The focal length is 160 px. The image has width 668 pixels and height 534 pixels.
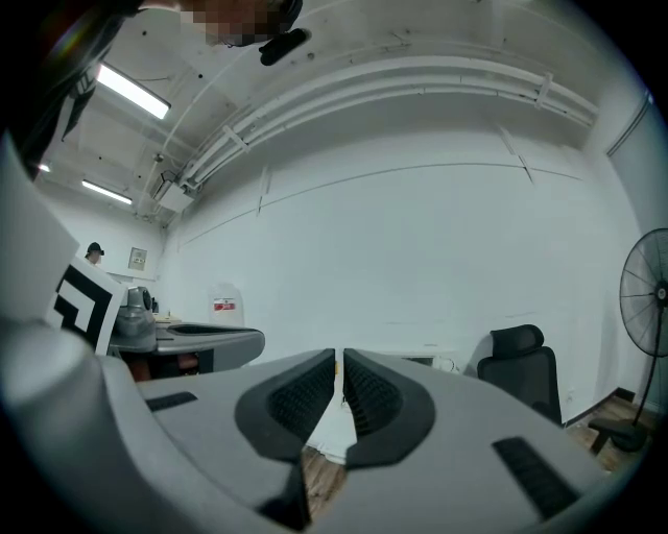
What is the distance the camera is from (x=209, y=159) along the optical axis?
4.611 ft

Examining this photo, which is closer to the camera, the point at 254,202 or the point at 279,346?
the point at 279,346

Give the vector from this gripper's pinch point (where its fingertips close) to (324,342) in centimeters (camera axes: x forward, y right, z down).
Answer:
(90.3, -8.1, 43.5)

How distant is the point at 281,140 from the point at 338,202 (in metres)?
1.513

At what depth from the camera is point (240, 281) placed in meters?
1.417

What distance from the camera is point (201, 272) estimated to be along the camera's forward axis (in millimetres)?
1771

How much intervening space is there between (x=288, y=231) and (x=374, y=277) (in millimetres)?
817

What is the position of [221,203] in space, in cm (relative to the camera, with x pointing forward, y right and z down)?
(188.2, -166.7, -96.7)

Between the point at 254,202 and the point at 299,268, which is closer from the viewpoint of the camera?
the point at 299,268

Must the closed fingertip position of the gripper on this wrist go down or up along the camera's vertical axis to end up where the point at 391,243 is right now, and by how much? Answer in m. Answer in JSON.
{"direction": "up", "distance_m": 0.226}

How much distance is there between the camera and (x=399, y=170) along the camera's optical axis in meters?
1.033

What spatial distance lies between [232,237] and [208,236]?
691 mm

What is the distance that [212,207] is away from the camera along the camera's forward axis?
1.998 metres

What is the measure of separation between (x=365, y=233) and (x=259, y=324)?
1145mm

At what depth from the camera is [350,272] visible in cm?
103.0

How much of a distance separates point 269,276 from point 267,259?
165mm

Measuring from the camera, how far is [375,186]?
107.8cm

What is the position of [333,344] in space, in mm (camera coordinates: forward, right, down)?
(983, -24, 490)

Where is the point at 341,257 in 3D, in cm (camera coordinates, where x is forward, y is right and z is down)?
(107.0, 3.2, -9.2)

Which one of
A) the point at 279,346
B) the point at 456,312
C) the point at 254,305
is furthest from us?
the point at 254,305

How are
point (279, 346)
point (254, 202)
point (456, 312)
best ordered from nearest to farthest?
point (456, 312), point (279, 346), point (254, 202)

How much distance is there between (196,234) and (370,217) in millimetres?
2746

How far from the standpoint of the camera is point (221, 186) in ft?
6.654

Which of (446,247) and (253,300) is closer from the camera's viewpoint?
(446,247)

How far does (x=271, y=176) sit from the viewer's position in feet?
5.074

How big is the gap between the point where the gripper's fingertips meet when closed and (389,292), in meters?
0.879

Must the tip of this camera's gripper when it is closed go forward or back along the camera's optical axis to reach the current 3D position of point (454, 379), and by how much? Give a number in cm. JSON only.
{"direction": "back", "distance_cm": 5.2}
